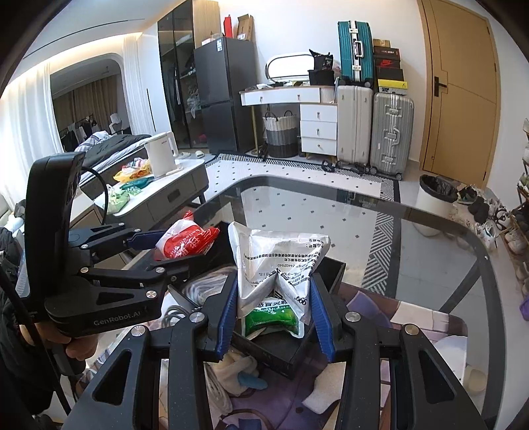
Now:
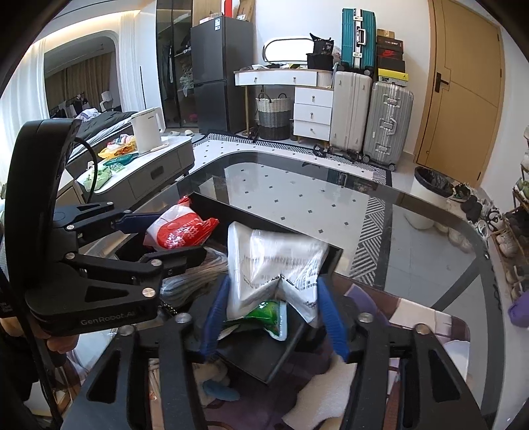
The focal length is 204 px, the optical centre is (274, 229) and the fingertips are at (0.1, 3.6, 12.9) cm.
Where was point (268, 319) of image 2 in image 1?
[289, 321]
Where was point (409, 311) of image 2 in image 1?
[405, 311]
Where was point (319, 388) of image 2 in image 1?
[331, 374]
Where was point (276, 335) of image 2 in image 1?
[296, 334]
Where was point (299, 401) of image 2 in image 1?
[315, 387]
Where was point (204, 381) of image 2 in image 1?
[238, 373]
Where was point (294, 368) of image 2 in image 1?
[312, 360]
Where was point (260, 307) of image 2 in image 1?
[277, 310]
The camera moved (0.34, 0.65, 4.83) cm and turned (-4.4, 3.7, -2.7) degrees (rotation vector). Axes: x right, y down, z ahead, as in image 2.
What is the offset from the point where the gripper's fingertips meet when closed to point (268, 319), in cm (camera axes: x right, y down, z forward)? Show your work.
In image 1: (289, 321)
Lens distortion: too large to triangulate
Estimated depth ≈ 17.0 cm
Right of the camera ≈ -0.5 cm
Down from the camera ≈ 8.1 cm
From the fingertips = (right, down, depth) − fingertips = (-0.5, 8.1, 17.0) − (0.1, 3.6, 12.9) = (-0.6, 4.5, 4.1) cm
Is that point where the fingertips would close? no
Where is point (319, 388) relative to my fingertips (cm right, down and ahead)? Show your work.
In image 1: (331, 374)
Lens distortion: too large to triangulate
Estimated depth ≈ 11.3 cm
Right of the camera ≈ 3.3 cm
Down from the camera ≈ 11.8 cm
From the fingertips = (right, down, depth) − fingertips = (3.3, 11.8, 11.3) − (0.1, 3.6, 12.9) = (3.2, 8.2, -1.6) cm
Is that point where the fingertips would close? no
